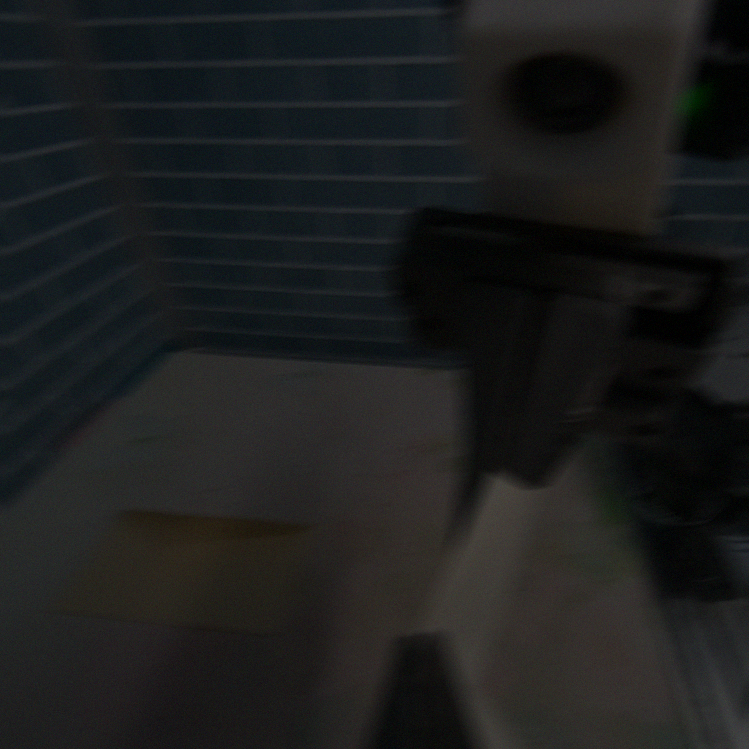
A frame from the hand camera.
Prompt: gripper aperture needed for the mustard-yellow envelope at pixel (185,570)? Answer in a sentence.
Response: The physical width of the mustard-yellow envelope at pixel (185,570) comes out to 115 millimetres.

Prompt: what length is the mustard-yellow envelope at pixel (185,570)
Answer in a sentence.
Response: At its longest, the mustard-yellow envelope at pixel (185,570) measures roughly 224 millimetres.

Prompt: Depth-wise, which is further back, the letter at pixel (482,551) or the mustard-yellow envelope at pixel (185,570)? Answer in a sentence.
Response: Between the mustard-yellow envelope at pixel (185,570) and the letter at pixel (482,551), the one that lies farther from the camera is the mustard-yellow envelope.

